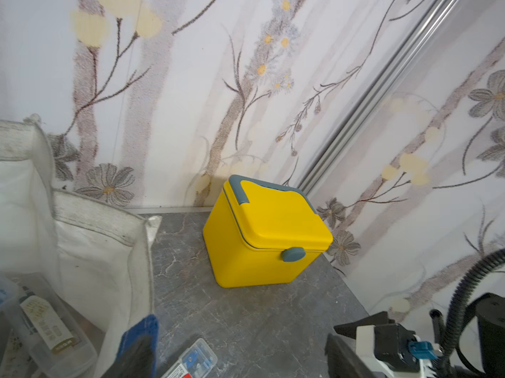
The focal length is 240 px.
toward the white canvas bag at <2, 205>, the camera-relative depth direction for the yellow lidded box at <262, 235>: closer
The gripper is, relative to the yellow lidded box at <262, 235> in this image, on the left.
The yellow lidded box at <262, 235> sits, compared with the white canvas bag at <2, 205>, to the right in the photo.
